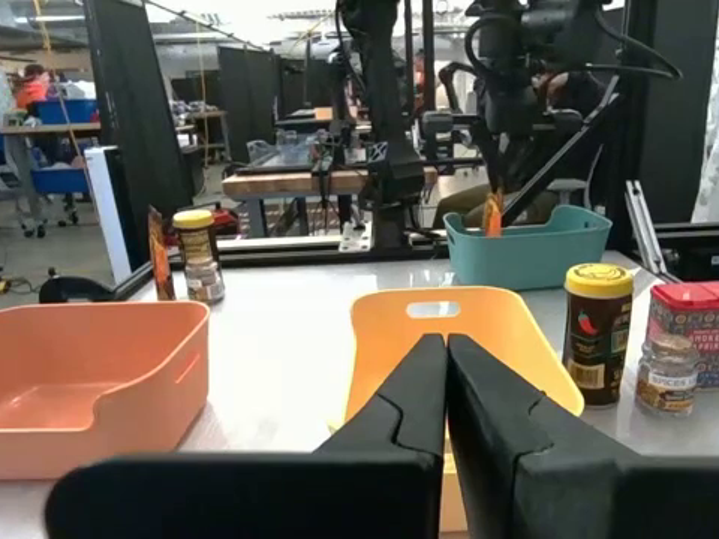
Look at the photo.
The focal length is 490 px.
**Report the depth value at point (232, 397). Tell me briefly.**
Estimated at 43.6 centimeters.

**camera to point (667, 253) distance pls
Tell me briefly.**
Somewhere near 74.2 centimeters.

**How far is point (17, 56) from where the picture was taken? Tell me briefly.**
Looks like 399.0 centimeters.

